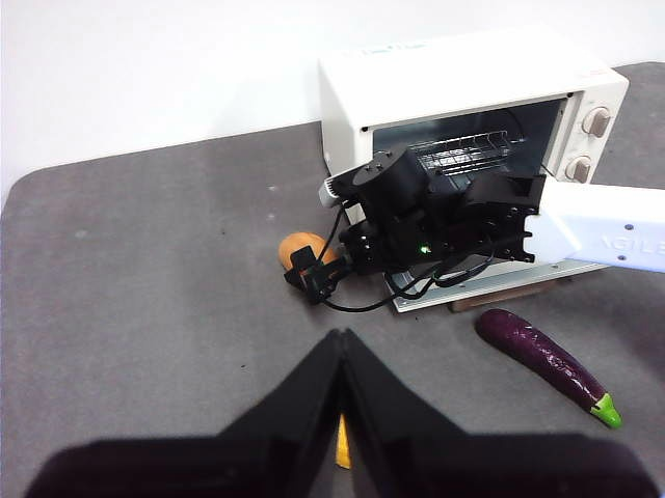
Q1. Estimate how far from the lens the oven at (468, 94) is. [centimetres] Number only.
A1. 56.6

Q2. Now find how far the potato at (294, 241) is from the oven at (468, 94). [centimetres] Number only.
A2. 27.9

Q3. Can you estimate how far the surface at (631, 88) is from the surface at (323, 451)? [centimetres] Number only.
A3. 112.8

